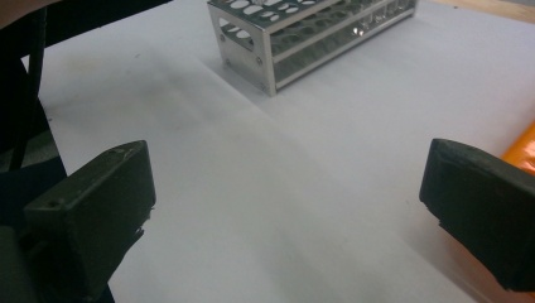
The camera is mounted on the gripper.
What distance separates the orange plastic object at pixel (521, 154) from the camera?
151 mm
